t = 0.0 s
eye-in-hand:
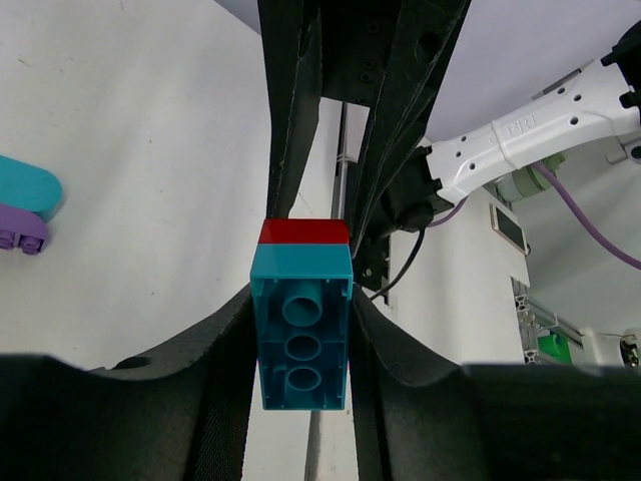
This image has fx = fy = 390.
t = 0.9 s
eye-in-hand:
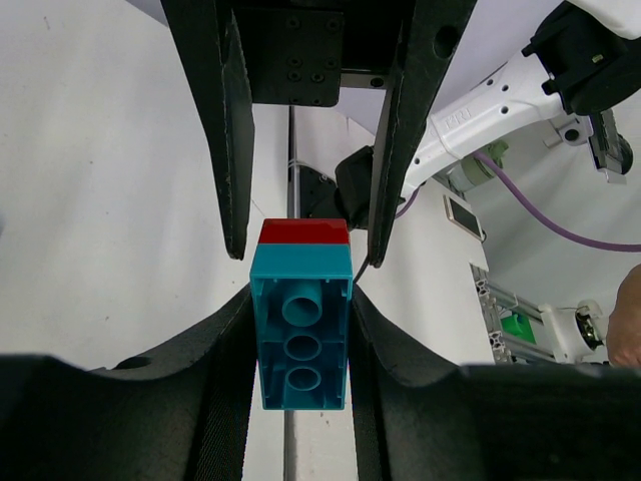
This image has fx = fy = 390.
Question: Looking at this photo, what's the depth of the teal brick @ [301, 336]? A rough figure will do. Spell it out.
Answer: thirteen centimetres

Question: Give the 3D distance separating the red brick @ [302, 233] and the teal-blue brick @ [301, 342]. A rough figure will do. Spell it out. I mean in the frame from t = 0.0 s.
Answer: four centimetres

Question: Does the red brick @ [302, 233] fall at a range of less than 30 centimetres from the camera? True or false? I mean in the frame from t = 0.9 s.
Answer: true

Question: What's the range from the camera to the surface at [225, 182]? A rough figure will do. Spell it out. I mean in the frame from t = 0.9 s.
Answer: fourteen centimetres

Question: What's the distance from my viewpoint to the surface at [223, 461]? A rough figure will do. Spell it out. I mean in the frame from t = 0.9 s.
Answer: nine centimetres

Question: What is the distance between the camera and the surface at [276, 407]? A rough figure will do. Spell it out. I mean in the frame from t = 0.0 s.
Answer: fourteen centimetres

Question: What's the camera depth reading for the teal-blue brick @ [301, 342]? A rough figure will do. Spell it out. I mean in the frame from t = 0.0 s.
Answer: thirteen centimetres

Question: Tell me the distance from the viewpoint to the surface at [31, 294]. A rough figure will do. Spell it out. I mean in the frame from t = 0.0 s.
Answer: thirty centimetres

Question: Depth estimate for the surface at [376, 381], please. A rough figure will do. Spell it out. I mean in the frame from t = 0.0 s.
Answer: seven centimetres

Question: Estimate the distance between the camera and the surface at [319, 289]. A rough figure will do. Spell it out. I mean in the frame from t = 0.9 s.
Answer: twelve centimetres

